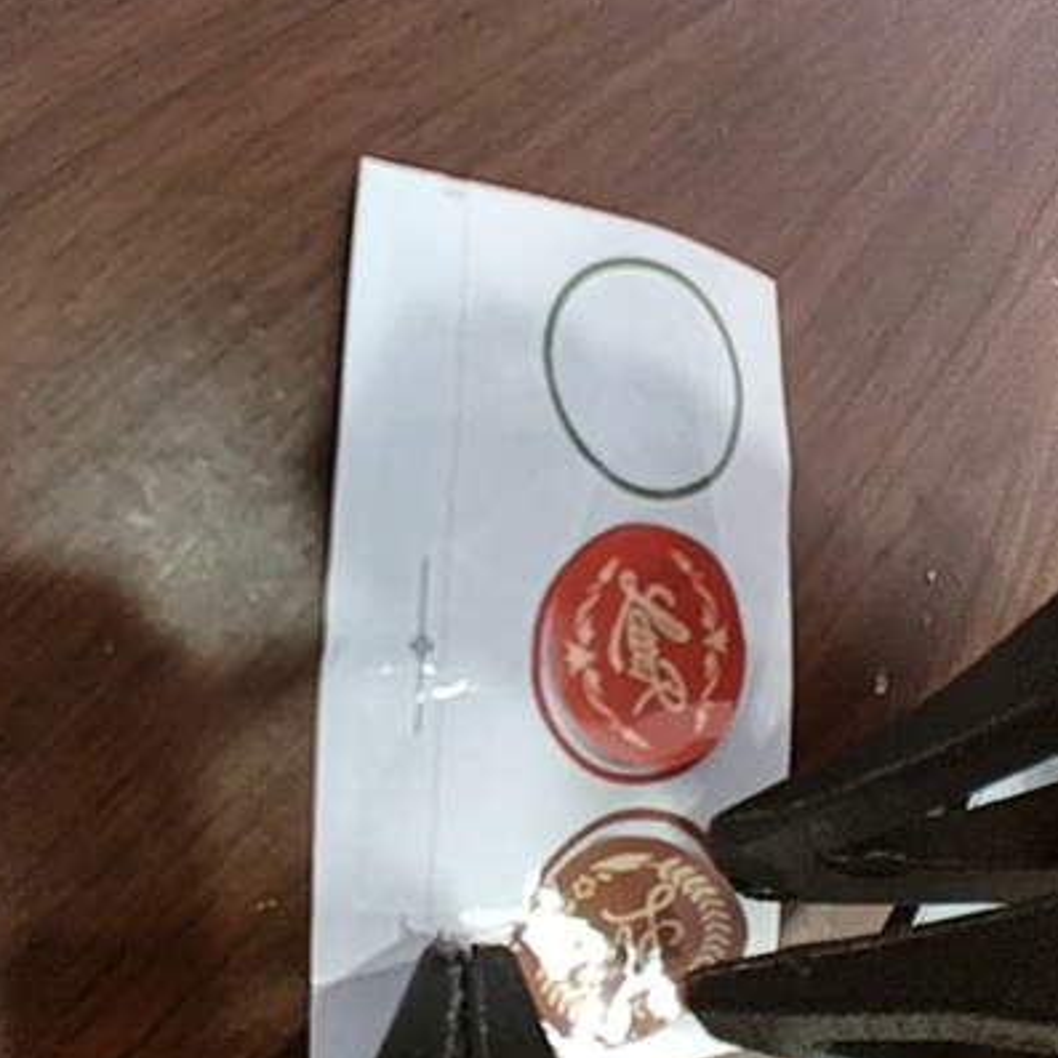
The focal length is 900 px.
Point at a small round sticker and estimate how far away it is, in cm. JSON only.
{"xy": [640, 635], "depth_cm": 11.2}
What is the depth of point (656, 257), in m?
0.123
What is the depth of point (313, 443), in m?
0.101
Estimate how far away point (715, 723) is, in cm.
11.4
